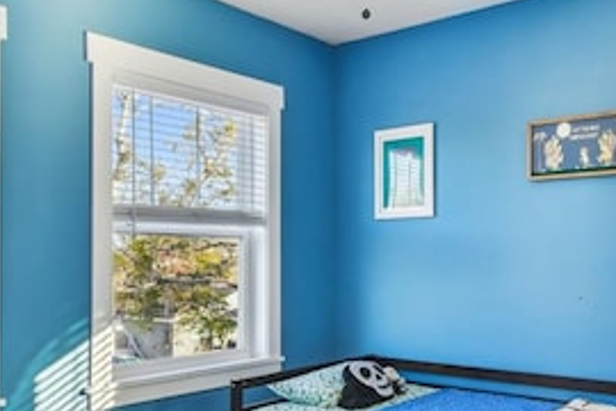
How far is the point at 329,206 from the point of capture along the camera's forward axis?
4.41 metres

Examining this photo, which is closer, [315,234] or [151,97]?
[151,97]

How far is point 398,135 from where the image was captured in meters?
4.05

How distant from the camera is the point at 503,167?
351 cm

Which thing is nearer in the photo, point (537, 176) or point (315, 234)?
point (537, 176)

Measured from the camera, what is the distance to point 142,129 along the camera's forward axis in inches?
143

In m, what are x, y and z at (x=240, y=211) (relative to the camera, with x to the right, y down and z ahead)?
(-0.34, 0.04, 3.96)

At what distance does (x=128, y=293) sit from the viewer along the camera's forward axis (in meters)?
3.55

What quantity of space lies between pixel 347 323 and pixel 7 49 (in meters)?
2.31

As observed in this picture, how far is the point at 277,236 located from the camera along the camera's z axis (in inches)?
159

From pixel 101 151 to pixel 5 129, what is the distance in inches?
15.5

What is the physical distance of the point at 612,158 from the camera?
3004mm

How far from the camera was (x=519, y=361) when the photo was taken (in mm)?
3354

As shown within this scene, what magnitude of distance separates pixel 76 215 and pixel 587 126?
246cm

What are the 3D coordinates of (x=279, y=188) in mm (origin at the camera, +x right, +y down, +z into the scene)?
(-134, -91, 4097)

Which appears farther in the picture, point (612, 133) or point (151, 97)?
point (151, 97)

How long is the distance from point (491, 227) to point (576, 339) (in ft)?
2.56

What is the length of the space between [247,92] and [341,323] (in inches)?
61.0

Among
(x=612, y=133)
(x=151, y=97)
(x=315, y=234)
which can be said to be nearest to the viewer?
(x=612, y=133)

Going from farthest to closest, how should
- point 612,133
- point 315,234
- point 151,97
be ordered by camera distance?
point 315,234 → point 151,97 → point 612,133

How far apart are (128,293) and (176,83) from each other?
3.57 ft

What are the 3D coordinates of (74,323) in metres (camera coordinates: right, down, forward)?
(-1.01, 0.55, 3.32)

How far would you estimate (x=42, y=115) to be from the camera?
3.29 m
